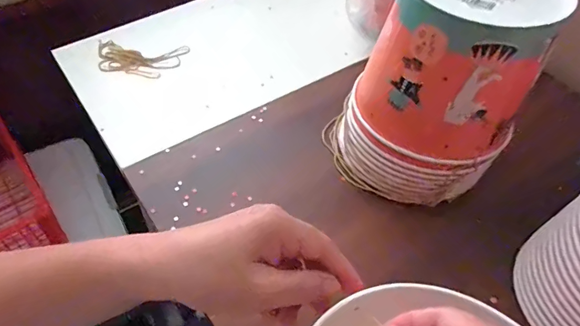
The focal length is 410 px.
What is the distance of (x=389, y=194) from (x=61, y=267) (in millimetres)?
344

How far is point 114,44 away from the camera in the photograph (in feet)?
2.014

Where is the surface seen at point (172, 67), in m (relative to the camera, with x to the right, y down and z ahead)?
(-0.177, -0.142, 0.602)

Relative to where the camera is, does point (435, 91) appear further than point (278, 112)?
No

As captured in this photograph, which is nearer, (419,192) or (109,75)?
(419,192)

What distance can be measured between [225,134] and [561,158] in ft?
1.423

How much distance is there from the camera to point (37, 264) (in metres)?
0.259

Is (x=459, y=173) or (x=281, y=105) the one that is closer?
(x=459, y=173)

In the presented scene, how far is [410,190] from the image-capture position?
0.463 m

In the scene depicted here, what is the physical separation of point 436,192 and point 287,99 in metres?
0.230

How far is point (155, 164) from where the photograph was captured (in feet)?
1.573

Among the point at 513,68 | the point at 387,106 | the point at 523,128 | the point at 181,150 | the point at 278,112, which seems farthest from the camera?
the point at 523,128

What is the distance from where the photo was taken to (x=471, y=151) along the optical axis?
16.77 inches

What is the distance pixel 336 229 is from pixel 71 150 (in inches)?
24.76

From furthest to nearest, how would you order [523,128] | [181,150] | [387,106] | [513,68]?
1. [523,128]
2. [181,150]
3. [387,106]
4. [513,68]

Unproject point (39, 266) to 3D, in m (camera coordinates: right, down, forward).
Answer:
(-0.173, 0.072, 0.258)

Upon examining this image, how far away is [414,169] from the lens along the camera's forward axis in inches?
17.62

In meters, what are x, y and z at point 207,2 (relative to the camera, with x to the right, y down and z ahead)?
(-0.148, -0.281, 0.724)

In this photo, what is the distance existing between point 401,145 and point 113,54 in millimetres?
436

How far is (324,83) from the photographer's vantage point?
0.604 m

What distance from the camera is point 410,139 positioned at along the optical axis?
1.405 ft

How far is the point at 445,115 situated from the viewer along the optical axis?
0.397 metres

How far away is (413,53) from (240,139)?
227 millimetres
